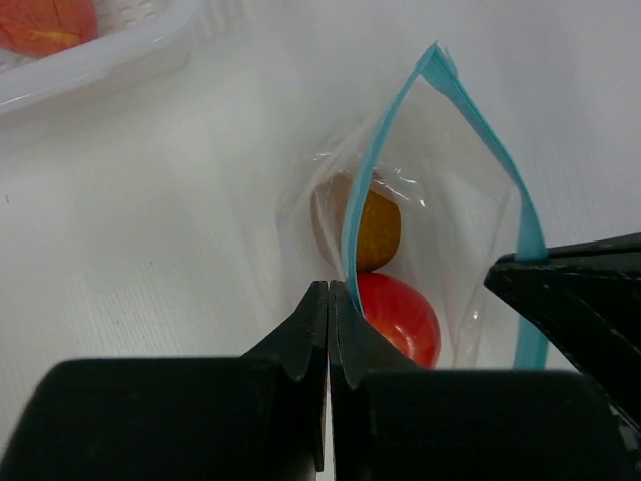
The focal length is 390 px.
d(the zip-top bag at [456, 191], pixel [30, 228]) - 12.2 inches
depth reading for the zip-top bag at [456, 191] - 11.4 inches
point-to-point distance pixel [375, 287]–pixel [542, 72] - 8.5 inches
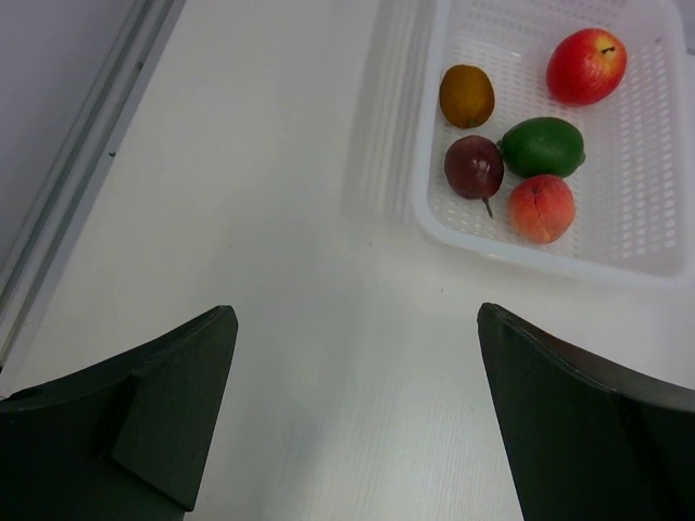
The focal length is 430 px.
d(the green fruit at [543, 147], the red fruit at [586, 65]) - 4.6 inches
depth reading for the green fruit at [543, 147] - 16.6 inches
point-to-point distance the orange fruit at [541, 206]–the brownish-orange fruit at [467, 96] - 5.5 inches
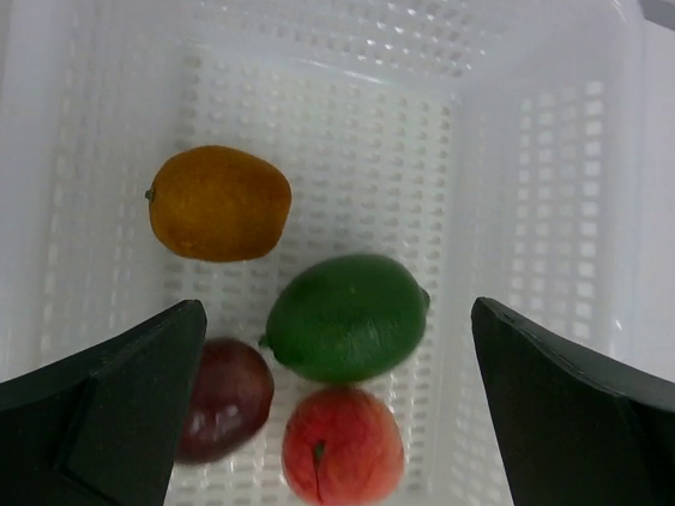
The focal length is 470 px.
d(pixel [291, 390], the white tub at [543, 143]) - 7.9 inches
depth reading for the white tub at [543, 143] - 10.3 inches
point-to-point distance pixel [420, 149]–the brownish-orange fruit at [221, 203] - 5.6 inches
